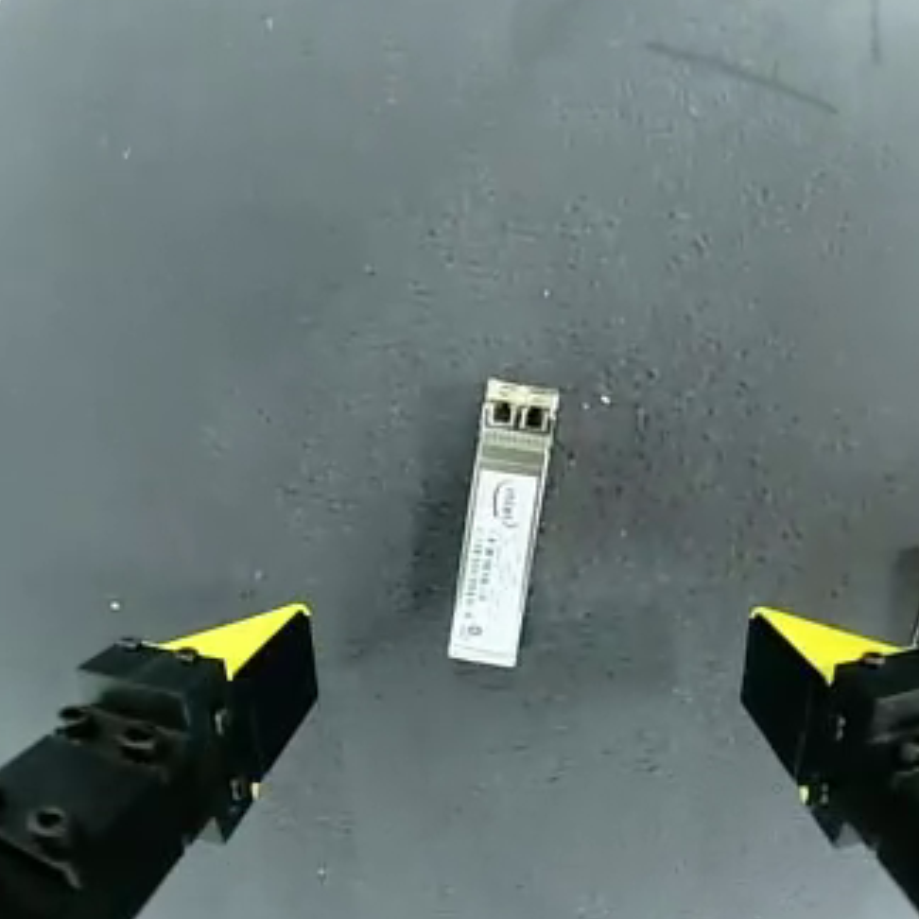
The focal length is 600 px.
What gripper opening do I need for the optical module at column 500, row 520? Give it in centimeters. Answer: 1.4cm
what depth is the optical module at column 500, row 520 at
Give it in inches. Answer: 4.5in
